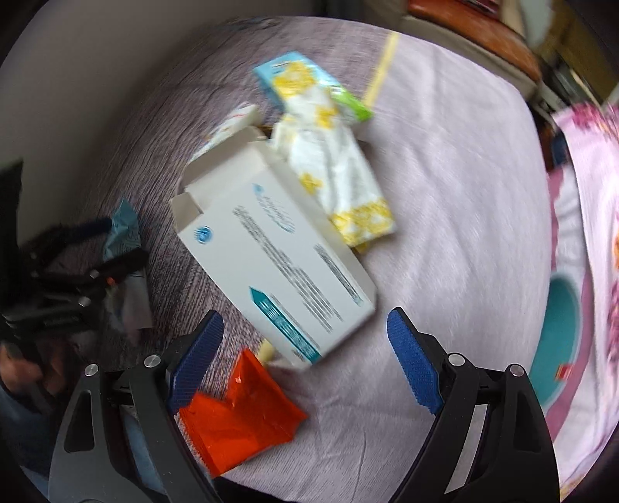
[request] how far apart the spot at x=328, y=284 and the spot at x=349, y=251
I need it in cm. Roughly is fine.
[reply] 3
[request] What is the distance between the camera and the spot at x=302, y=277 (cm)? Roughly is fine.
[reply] 12
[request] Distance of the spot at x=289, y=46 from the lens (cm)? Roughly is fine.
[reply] 24
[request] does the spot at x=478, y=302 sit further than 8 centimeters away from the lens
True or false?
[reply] true
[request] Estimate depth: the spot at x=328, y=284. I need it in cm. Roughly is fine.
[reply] 13
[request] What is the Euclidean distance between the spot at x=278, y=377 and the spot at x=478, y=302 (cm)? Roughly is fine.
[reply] 17
